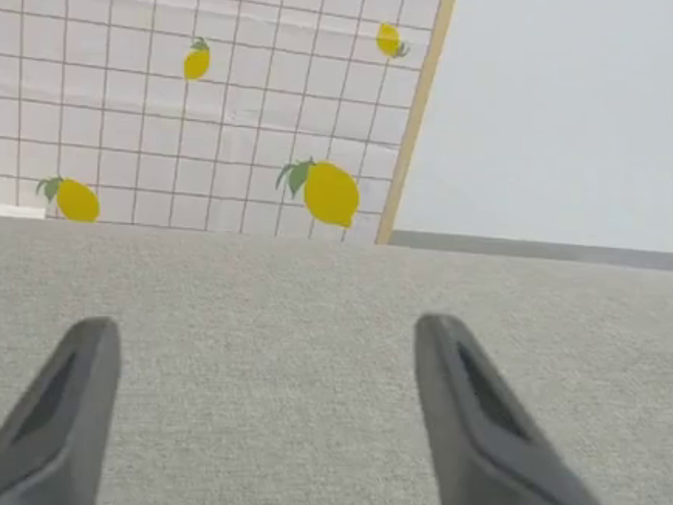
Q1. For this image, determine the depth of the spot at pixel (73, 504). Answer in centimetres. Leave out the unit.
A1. 8.3

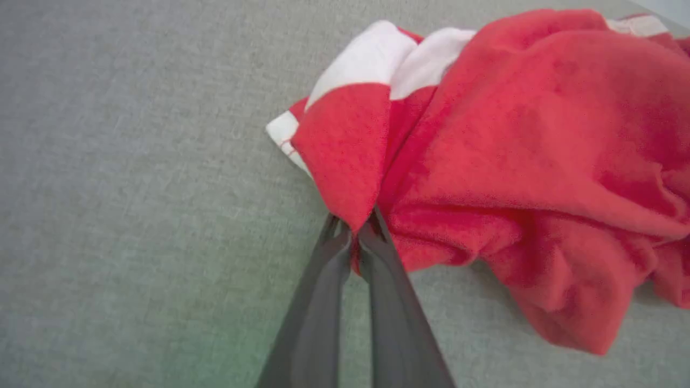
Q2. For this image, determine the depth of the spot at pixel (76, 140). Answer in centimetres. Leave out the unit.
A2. 11.1

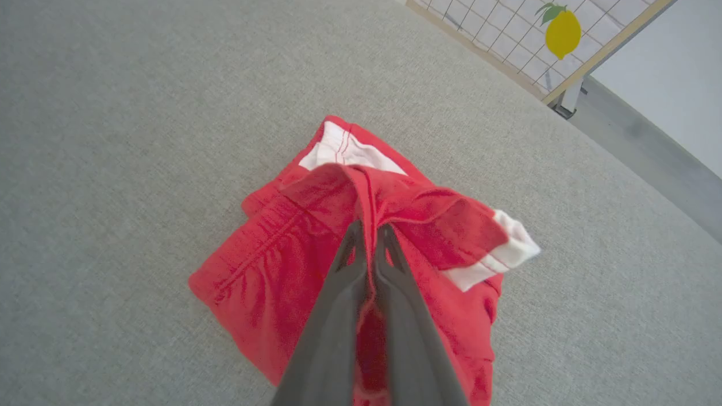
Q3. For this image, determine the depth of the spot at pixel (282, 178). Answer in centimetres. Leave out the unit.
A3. 17.4

